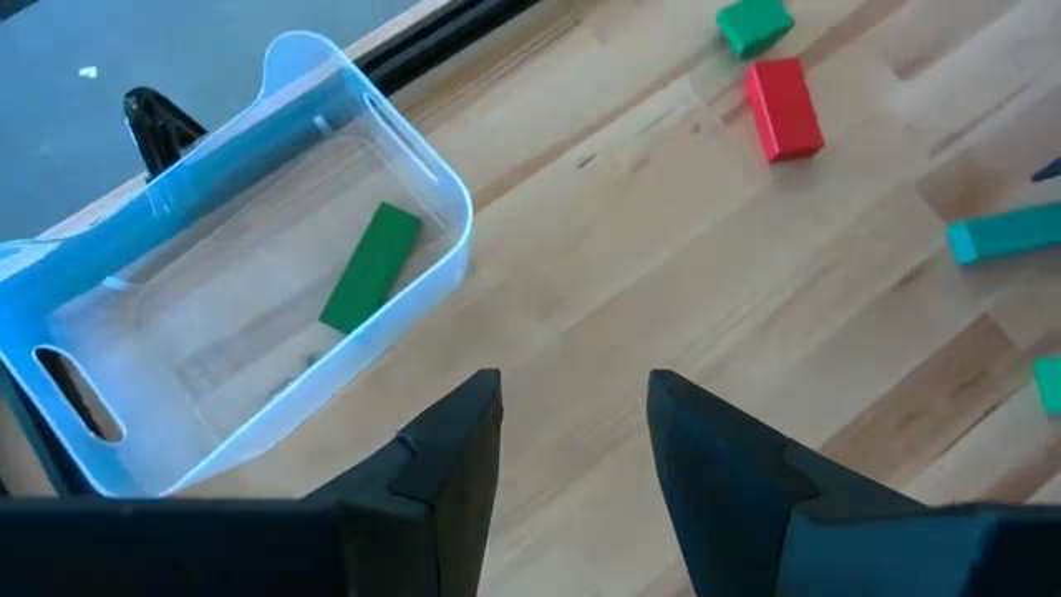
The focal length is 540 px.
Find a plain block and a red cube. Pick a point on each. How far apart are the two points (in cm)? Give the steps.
Plain block: at (1003, 234), depth ≈ 30.8 cm
Red cube: at (775, 80), depth ≈ 32.4 cm
Offset across the image ≈ 15.8 cm
Depth offset = 32.4 - 30.8 = 1.6 cm
Straight-line distance = √(offset across the image² + depth offset²) = √(15.8² + 1.6²) = 15.9 cm
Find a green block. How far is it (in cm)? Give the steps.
Position in the image: (358, 296)
Edge pixels: (341, 330), (404, 212)
Apparent span = √((404 - 341)² + (330 - 212)²) = 134 px
True span ≈ 7.5 cm
Distance from the camera = focal length × true span / apparent span = 540 × 7.5 / 134 = 30.2 cm
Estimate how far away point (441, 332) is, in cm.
31.2
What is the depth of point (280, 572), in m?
0.036
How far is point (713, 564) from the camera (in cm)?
7.9
